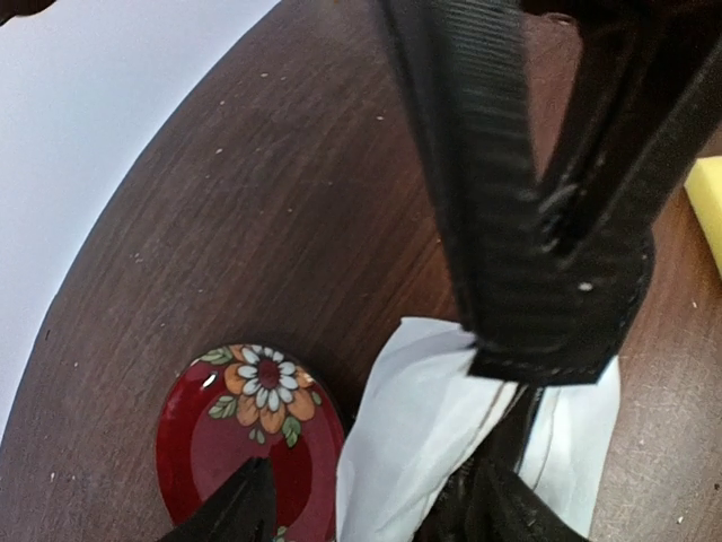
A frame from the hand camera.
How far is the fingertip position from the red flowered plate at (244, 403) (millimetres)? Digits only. 167
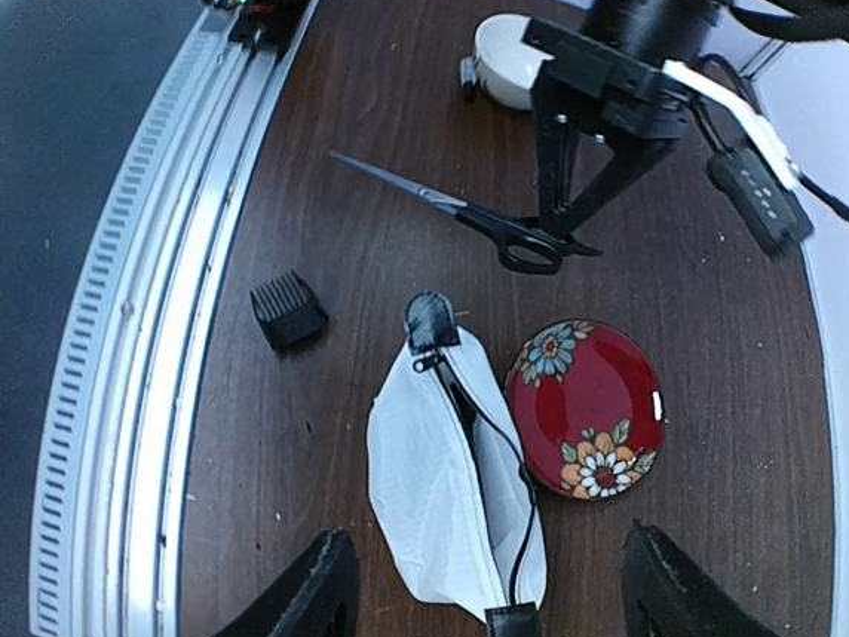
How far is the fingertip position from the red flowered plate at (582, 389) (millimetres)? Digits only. 350
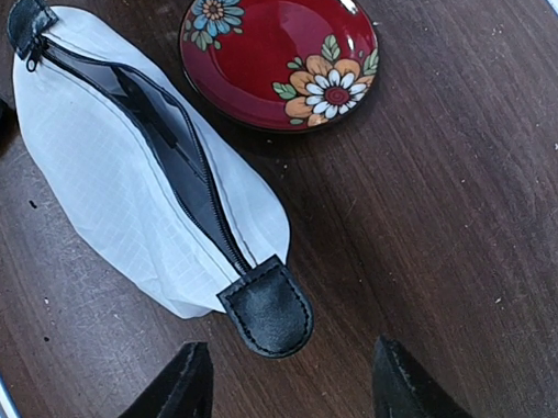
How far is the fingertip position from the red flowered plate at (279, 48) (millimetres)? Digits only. 243
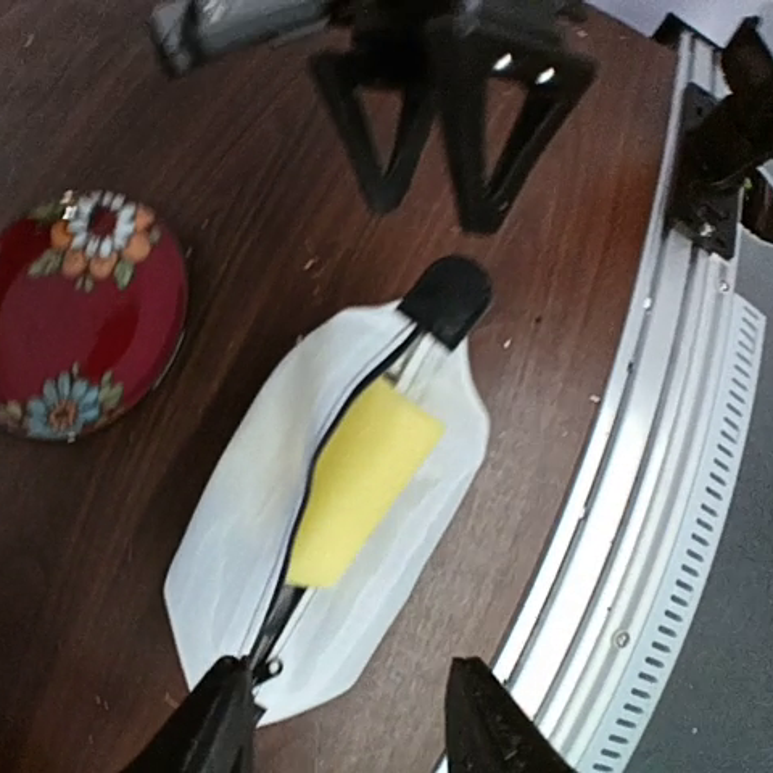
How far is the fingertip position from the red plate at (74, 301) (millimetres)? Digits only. 289
